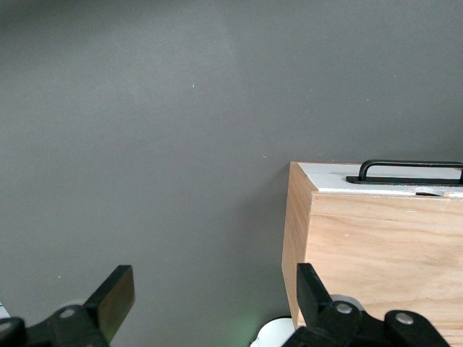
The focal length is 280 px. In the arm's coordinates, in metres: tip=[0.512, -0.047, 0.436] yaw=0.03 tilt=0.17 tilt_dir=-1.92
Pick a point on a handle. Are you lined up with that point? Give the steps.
Handle: pixel (362, 178)
Going straight down, the gripper lands at: (241, 155)
Gap right in the picture ≈ 0.194 m
Gap up in the picture ≈ -0.013 m
Picture right, in the arm's axes = (cos(yaw), sin(yaw)) = (cos(0.03), sin(0.03)) = (1.000, 0.030)
Picture up, in the arm's axes = (-sin(yaw), cos(yaw)) = (-0.030, 1.000)
Move = gap right * picture right + gap up * picture up = 0.194 * (1.000, 0.030) + (-0.013) * (-0.030, 1.000) = (0.194, -0.007) m
Goal = tip + move = (0.512, -0.047) + (0.194, -0.007) = (0.706, -0.054) m
Distance to move = sqrt(0.194^2 + (-0.007)^2) = 0.194 m
Lined up (within 0.02 m)? 0.194 >= 0.02, so no
